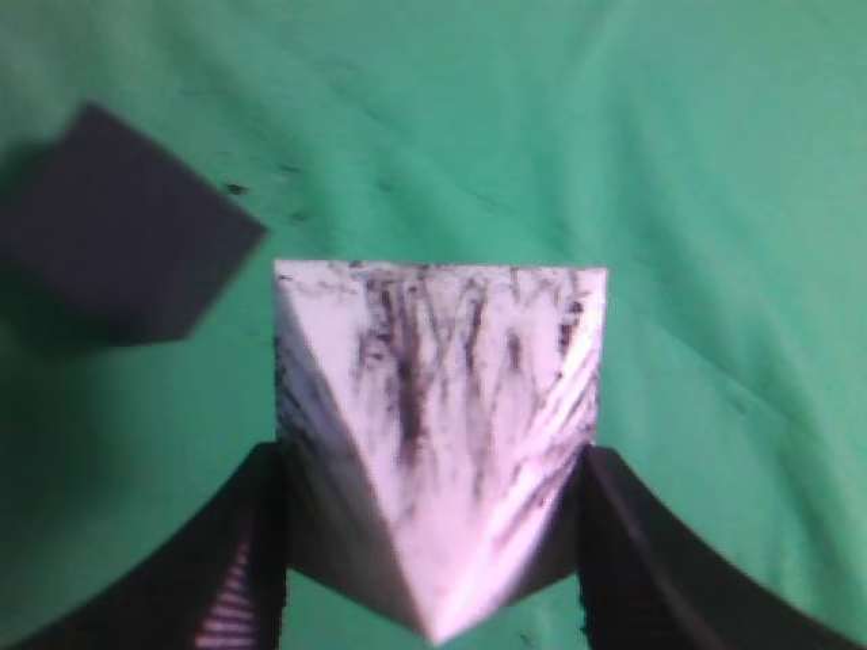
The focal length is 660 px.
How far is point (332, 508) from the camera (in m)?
0.092
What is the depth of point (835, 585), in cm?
30.1
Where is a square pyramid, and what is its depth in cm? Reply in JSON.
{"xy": [438, 385], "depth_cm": 9.0}
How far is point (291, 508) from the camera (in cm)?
10.4
